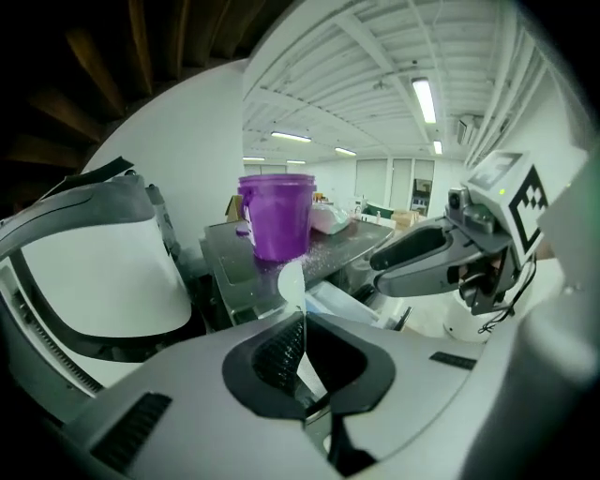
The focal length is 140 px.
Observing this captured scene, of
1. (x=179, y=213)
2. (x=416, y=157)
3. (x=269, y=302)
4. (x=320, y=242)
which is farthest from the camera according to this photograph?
(x=416, y=157)

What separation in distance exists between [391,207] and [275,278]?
608.4 cm

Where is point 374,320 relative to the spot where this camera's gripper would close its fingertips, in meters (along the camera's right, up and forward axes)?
(0.114, -0.077, 0.096)

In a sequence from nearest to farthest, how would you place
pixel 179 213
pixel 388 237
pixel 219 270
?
pixel 219 270, pixel 388 237, pixel 179 213

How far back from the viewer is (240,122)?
3.857 feet

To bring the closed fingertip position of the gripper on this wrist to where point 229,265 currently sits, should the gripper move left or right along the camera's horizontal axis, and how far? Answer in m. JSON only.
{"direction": "left", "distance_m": 0.153}

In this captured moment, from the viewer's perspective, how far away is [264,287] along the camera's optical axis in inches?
8.30

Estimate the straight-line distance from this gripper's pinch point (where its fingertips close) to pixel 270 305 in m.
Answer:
0.107

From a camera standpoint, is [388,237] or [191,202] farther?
[191,202]

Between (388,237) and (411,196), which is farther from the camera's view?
(411,196)

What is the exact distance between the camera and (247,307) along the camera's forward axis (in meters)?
0.175

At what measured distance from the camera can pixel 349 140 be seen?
12.007 ft

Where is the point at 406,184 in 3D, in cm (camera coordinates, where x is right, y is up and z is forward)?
(386.5, 216.1, 433.3)

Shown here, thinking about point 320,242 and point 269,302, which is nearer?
point 269,302

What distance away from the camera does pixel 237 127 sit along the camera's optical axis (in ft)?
3.859

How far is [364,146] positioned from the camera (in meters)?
4.021

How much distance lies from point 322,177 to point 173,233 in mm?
5672

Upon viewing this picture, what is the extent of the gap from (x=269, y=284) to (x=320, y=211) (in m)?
0.293

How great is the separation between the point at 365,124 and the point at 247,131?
297.3 centimetres

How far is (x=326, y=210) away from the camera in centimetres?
41.9

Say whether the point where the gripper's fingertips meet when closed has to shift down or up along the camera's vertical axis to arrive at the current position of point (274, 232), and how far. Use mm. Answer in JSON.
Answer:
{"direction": "up", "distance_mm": 71}

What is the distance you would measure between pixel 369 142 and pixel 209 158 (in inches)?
175.40

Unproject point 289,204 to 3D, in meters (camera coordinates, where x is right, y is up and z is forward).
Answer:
(-0.022, 0.066, 0.241)

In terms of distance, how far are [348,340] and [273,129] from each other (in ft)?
14.512

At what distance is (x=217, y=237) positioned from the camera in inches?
16.40

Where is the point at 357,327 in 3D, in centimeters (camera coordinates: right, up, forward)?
(3.5, -5.4, 7.8)

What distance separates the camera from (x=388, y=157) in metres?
4.306
